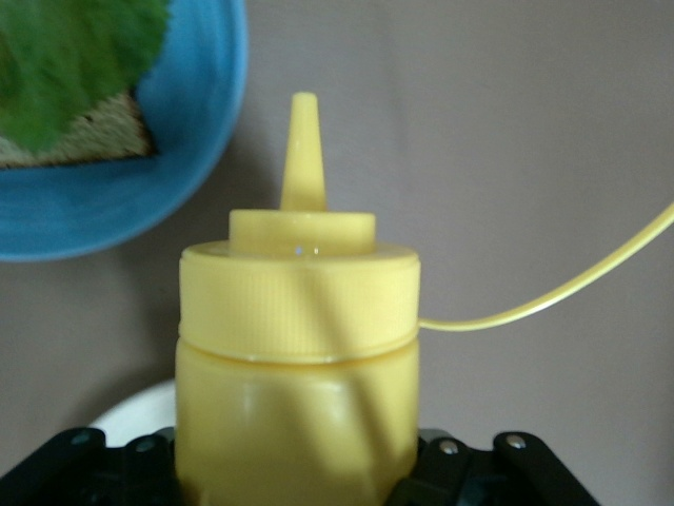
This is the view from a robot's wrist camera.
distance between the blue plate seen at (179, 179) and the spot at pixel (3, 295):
11.4 cm.
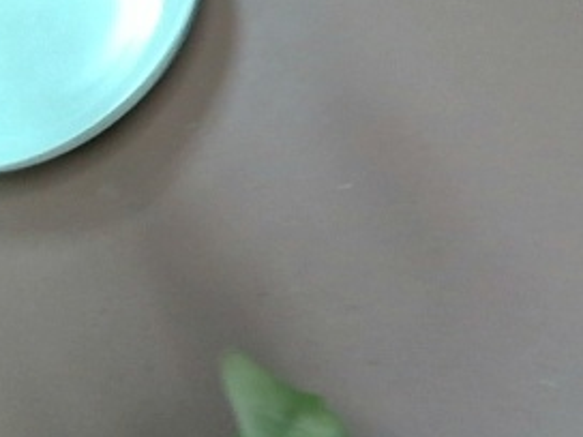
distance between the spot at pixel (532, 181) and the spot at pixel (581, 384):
8.7 cm.
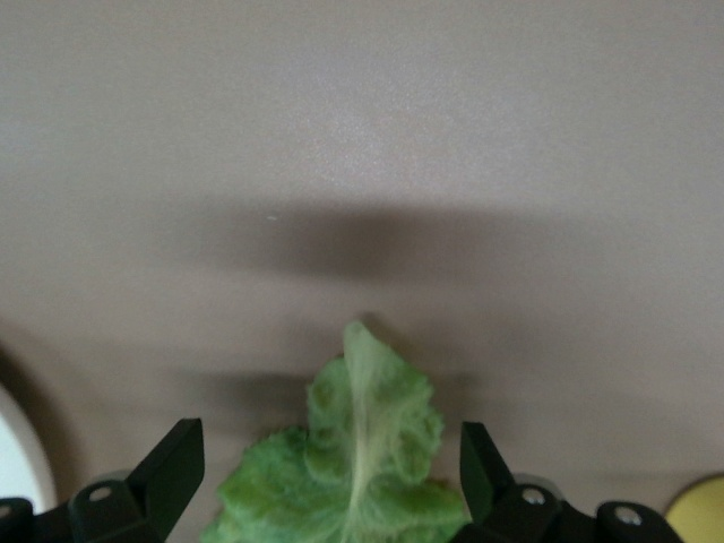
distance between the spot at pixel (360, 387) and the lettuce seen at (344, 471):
3.8 cm.
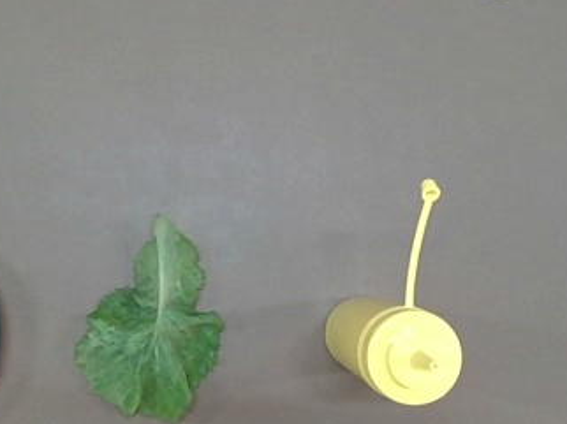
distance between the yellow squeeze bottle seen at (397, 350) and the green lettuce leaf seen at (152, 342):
22.5 cm.
